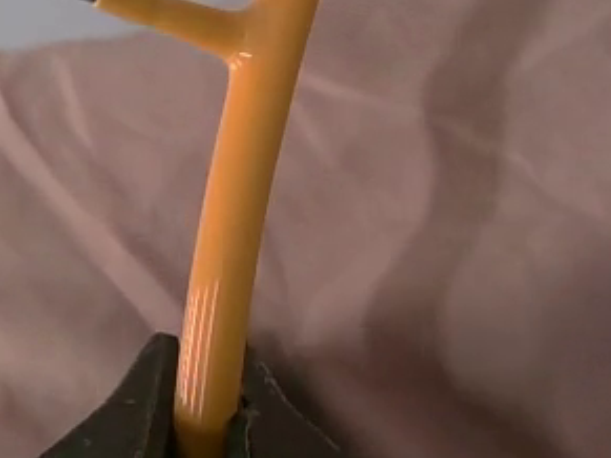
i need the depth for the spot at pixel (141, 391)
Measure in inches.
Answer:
Its depth is about 4.4 inches.
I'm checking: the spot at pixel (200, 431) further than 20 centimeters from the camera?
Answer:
no
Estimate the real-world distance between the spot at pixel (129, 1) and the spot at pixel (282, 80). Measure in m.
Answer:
The distance is about 0.023 meters.
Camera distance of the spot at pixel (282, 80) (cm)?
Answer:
Roughly 10.5 centimeters.
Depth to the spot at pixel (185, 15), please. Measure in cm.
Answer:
It's roughly 10.6 centimeters from the lens.
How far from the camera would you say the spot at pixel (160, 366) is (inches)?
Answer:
4.8 inches.
